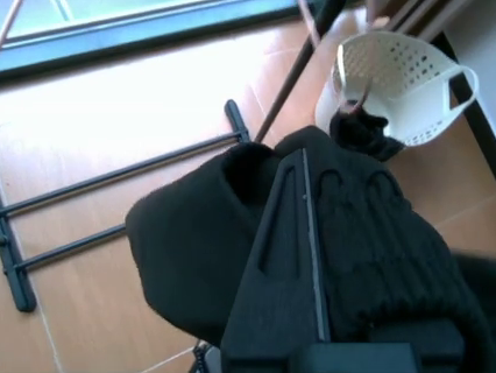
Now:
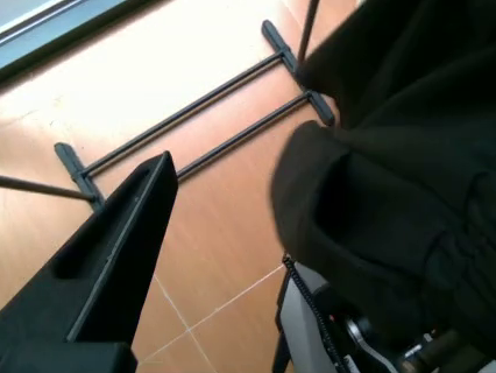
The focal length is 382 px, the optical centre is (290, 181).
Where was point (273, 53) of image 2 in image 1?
[230, 131]
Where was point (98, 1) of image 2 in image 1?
[70, 43]
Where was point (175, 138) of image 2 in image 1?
[112, 194]
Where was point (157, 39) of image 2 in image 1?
[121, 92]
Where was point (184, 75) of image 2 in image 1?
[139, 133]
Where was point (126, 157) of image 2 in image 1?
[54, 204]
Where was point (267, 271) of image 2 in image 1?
[176, 351]
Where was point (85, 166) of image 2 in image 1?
[5, 205]
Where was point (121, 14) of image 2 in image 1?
[90, 60]
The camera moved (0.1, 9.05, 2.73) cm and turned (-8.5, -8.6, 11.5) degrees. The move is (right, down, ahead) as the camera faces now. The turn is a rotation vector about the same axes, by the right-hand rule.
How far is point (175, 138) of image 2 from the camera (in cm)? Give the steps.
Same point in image 1: (112, 194)
Lens distortion: small
With the camera's turn undone = (112, 194) rotated by (8.5, 8.6, -11.5) degrees = (178, 166)
Disparity in y = 166 − 138 = 28 px
Pixels from centre = 166 − 181 = -15 px
Depth = (focal length × move down − pixels from centre × move ahead) ÷ disparity = (382 × 9.05 − (-15) × 2.73) ÷ 28 = (3457.1 − (-40.95)) ÷ 28 = 3498.05 ÷ 28 = 124.9 cm
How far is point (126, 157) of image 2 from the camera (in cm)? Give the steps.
Same point in image 1: (54, 204)
Lens distortion: small
With the camera's turn undone = (54, 204) rotated by (8.5, 8.6, -11.5) degrees = (131, 185)
Disparity in y = 185 − 157 = 28 px
Pixels from centre = 185 − 181 = 4 px
Depth = (focal length × move down − pixels from centre × move ahead) ÷ disparity = (382 × 9.05 − 4 × 2.73) ÷ 28 = (3457.1 − 10.92) ÷ 28 = 3446.18 ÷ 28 = 123.1 cm
